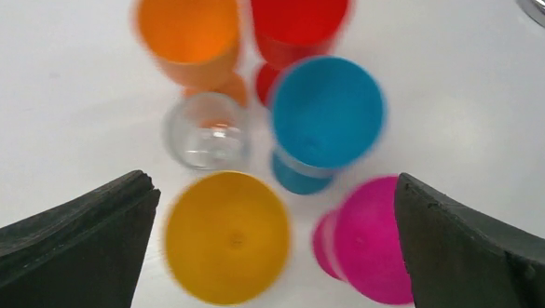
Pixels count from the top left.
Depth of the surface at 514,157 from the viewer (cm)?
It's 44.1 centimetres away.
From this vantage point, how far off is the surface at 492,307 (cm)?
It's 7.6 centimetres away.
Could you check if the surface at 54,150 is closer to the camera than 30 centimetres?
No
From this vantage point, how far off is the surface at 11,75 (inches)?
18.3 inches.
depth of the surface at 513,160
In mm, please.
About 440 millimetres.
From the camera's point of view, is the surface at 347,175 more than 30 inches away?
No
